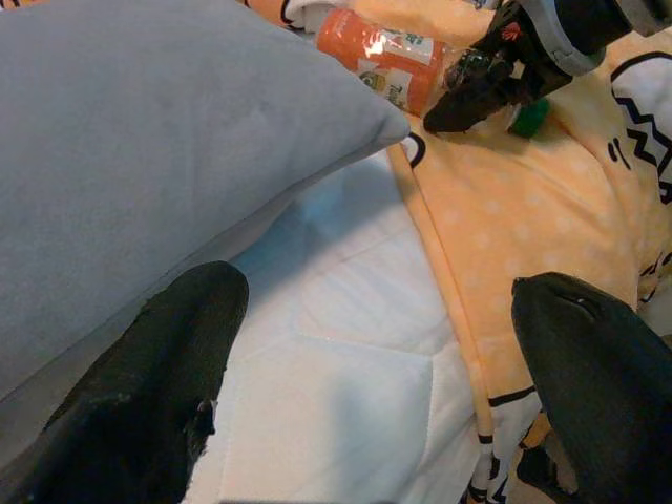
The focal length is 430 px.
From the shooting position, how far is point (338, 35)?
1.050ft

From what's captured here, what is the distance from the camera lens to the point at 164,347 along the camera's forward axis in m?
0.066

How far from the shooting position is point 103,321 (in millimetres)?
174

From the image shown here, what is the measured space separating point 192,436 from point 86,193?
0.131 m

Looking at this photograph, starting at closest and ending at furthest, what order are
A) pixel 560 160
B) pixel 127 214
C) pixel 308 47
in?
pixel 127 214, pixel 308 47, pixel 560 160

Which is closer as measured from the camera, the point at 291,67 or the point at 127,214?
the point at 127,214

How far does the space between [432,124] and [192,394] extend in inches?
11.50

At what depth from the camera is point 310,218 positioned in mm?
309

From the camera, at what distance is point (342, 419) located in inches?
10.02

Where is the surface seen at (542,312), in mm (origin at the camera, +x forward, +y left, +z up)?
(90, -43, -13)

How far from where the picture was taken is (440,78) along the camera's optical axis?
1.013 ft

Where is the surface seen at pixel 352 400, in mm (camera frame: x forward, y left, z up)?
(259, -8, -91)

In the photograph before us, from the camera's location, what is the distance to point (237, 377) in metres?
0.259

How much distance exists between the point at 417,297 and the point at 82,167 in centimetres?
20.5

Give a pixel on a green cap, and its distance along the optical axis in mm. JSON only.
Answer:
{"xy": [530, 117], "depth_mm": 316}

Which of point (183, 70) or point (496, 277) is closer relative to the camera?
point (183, 70)

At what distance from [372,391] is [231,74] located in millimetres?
194

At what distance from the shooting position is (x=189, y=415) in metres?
0.070
